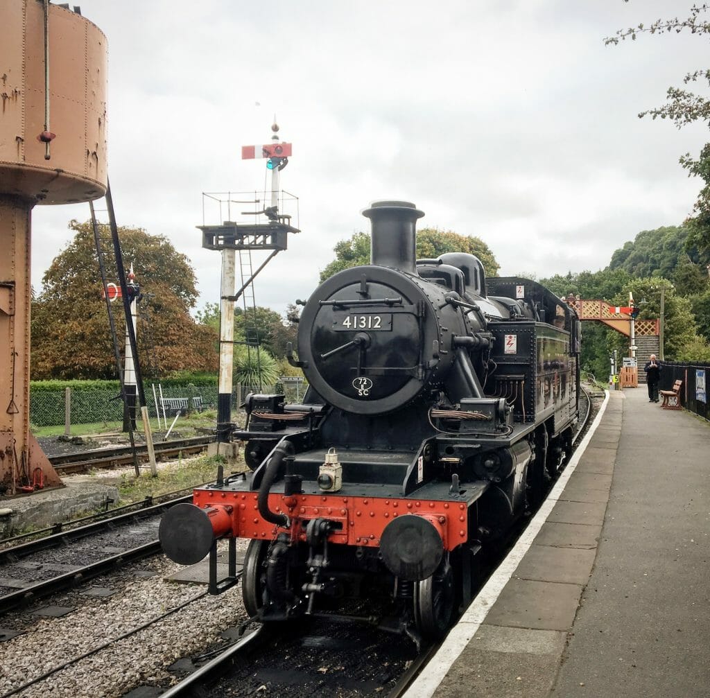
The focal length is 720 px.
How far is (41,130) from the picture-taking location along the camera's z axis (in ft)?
30.8

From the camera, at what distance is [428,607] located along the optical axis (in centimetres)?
517

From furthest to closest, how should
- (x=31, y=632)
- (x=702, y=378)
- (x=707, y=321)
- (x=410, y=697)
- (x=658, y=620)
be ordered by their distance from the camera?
(x=707, y=321) → (x=702, y=378) → (x=31, y=632) → (x=658, y=620) → (x=410, y=697)

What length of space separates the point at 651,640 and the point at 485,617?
106 centimetres

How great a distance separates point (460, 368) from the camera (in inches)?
261

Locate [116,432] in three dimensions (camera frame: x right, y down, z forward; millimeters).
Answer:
(-6778, 2388, 20609)

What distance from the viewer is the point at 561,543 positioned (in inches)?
273

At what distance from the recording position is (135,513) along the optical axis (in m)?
9.73

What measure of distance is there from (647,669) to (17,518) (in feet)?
25.1

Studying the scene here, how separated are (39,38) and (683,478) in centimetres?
1050

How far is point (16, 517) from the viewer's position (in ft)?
29.6

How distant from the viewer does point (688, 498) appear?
29.0ft

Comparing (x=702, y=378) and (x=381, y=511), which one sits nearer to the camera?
(x=381, y=511)

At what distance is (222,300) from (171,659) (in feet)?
38.6

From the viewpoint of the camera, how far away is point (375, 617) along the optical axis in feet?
18.8

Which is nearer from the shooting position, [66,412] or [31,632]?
[31,632]

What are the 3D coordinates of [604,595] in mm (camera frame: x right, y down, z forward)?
(1880, 1856, 5445)

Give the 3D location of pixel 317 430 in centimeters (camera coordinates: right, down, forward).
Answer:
(-35, 77, 679)

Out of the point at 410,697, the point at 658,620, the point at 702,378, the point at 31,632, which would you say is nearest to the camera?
the point at 410,697

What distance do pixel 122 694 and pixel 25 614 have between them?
6.66 ft

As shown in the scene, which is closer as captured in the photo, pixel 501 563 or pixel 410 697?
pixel 410 697

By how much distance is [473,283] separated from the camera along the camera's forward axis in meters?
8.87

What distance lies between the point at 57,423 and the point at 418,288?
19262mm
